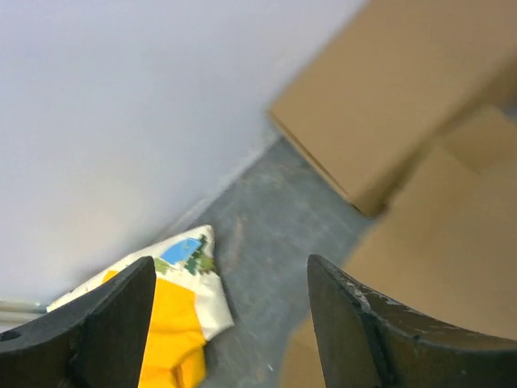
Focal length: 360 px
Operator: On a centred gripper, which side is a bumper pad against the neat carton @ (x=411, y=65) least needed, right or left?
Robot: Left.
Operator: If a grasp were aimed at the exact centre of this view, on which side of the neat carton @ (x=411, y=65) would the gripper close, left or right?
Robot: Left.
